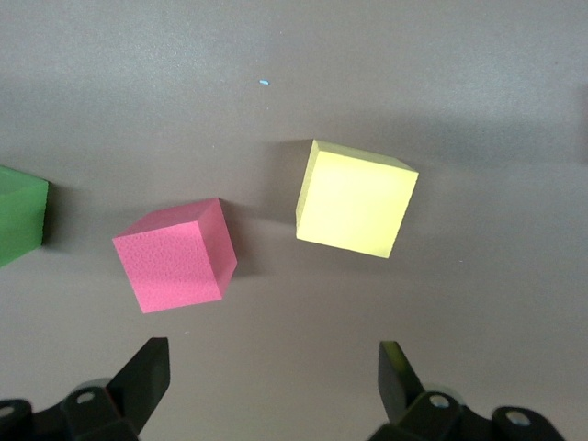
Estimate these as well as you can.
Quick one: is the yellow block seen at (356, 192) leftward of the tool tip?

no

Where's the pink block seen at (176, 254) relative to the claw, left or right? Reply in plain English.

The side of the gripper that the pink block seen at (176, 254) is on is the left.

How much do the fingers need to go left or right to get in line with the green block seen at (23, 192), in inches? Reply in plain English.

The horizontal offset in the image from the tool tip to the green block seen at (23, 192) is 7.5 inches to the left.

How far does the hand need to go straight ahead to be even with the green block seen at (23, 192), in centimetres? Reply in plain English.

For the fingertips to be even with the green block seen at (23, 192), the arm must advance 10.0 centimetres.

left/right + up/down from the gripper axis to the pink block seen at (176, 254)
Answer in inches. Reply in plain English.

The alignment correction needed for the pink block seen at (176, 254) in the gripper's own frame is 2.8 inches to the left and 1.4 inches up.

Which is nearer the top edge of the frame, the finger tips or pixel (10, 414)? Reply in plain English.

The finger tips are closer to the top edge than pixel (10, 414).

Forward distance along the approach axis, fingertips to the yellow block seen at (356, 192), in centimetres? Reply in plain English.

Looking down the gripper's axis, the fingertips are behind the yellow block seen at (356, 192) by 6.5 centimetres.

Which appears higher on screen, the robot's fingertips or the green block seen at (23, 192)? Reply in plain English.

The green block seen at (23, 192) is higher in the photo.

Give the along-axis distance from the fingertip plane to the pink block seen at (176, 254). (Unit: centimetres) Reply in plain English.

The approach-axis offset between the TCP and the pink block seen at (176, 254) is 7.8 centimetres.

